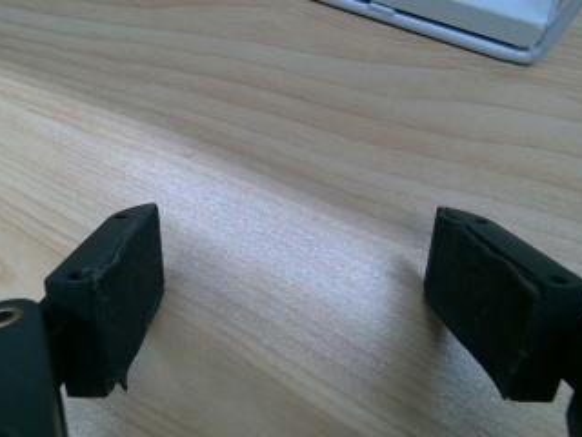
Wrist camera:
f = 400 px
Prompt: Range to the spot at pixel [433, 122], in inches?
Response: I'd say 5.4 inches.

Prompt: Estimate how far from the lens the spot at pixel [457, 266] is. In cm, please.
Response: Roughly 8.2 centimetres from the viewpoint.

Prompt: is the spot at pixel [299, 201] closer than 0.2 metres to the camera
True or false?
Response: true

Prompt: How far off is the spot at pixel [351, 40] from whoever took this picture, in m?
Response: The camera is 0.153 metres from the spot at pixel [351, 40].

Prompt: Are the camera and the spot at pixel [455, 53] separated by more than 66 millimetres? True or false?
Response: true

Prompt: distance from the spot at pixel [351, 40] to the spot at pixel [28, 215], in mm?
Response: 128 millimetres

